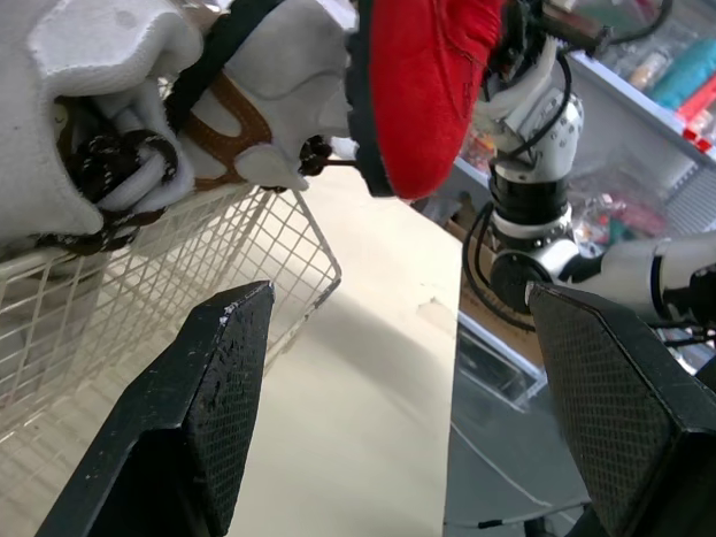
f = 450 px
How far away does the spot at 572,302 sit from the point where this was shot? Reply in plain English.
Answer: Roughly 8.4 cm from the viewpoint.
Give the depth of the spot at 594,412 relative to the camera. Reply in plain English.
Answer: The camera is 7.4 cm from the spot at 594,412.
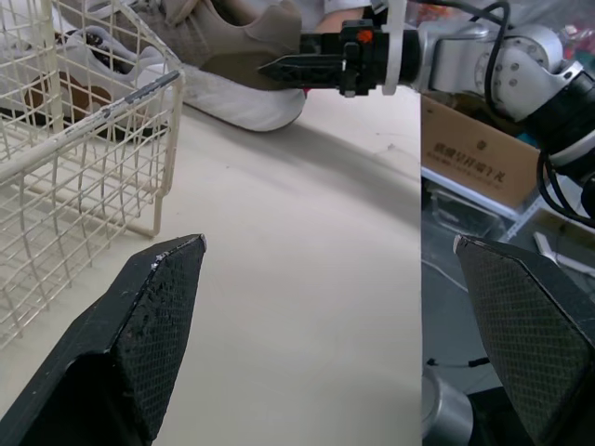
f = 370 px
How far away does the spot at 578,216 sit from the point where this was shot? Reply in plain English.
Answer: Roughly 30.0 cm from the viewpoint.
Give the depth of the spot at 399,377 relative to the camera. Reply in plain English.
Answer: The camera is 20.7 cm from the spot at 399,377.
